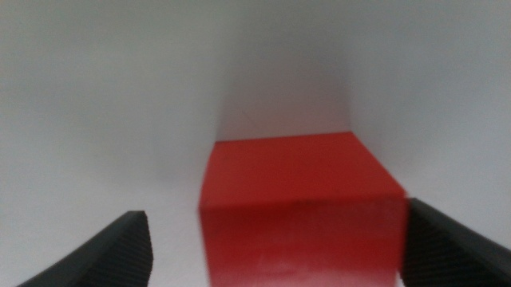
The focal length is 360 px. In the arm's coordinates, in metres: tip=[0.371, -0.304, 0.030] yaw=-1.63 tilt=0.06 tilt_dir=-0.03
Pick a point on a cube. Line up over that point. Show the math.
Cube: pixel (299, 207)
Going straight down, the gripper lands at: (270, 231)
Error right in the image ~ 0.007 m
Error up in the image ~ 0.021 m
Image right, in the arm's axes = (cos(yaw), sin(yaw)) = (cos(-1.63), sin(-1.63)) = (-0.059, -0.998)
Image up, in the arm's axes = (-sin(yaw), cos(yaw)) = (0.998, -0.059)
Move = error right * image right + error up * image up = 0.007 * (-0.059, -0.998) + 0.021 * (0.998, -0.059) = (0.021, -0.008) m
New position = tip + move = (0.371, -0.304) + (0.021, -0.008) = (0.392, -0.312) m
Length of the move = sqrt(0.021**2 + (-0.008)**2) = 0.022 m
Lined up to begin with (within 0.02 m)? 0.022 >= 0.02, so no
